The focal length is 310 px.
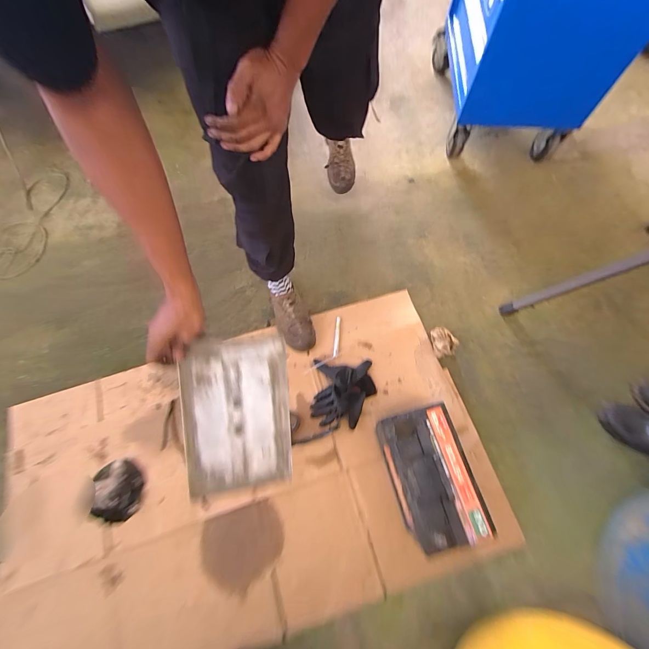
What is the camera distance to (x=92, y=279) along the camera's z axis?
1141 mm

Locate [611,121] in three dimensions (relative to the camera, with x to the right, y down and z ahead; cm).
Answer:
(130.6, -92.2, 138.8)

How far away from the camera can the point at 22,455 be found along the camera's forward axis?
2.885 ft

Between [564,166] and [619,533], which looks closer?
[619,533]

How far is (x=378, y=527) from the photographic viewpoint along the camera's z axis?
2.706ft

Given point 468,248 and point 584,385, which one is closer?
point 584,385

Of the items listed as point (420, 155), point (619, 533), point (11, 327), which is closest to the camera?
point (619, 533)

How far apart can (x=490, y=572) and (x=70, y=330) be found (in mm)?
1480

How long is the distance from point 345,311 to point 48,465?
994mm

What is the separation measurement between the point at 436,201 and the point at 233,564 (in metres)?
1.401

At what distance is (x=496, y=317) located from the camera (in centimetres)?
105.3

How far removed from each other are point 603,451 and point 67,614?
4.878ft

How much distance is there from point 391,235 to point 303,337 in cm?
54.5

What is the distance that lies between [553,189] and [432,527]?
4.602 ft

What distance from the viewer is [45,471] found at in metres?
0.872

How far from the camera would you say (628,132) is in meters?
1.378

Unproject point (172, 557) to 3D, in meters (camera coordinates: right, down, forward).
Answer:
(-0.400, 0.616, 0.805)

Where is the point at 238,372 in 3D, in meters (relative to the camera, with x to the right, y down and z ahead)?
(-0.160, 0.090, 0.569)

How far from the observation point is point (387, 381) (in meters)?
0.966

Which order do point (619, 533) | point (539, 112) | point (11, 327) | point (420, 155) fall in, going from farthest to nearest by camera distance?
1. point (420, 155)
2. point (11, 327)
3. point (539, 112)
4. point (619, 533)

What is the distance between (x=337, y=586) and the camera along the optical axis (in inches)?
31.11

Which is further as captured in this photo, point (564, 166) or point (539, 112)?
point (564, 166)

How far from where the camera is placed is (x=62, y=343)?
3.351 ft
